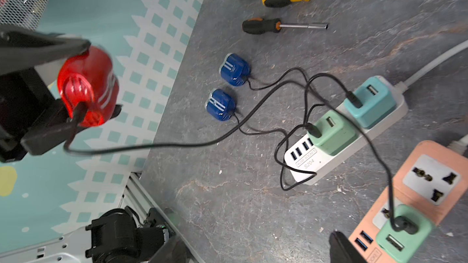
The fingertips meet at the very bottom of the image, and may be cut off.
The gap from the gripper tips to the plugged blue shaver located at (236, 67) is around 396 millimetres.
